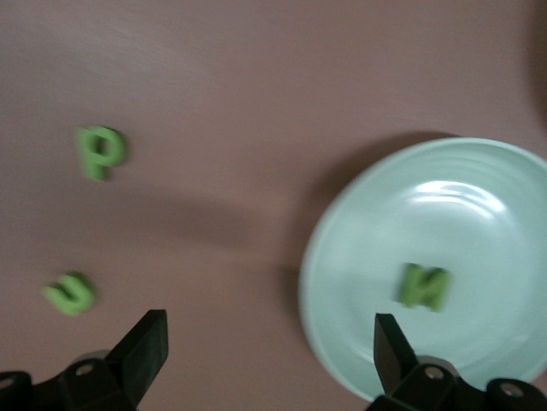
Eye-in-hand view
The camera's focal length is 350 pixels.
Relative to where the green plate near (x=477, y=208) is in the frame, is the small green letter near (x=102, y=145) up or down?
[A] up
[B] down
[A]
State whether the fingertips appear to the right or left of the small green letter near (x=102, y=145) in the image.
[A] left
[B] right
[B]
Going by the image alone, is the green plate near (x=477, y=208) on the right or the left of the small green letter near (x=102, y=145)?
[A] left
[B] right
[B]
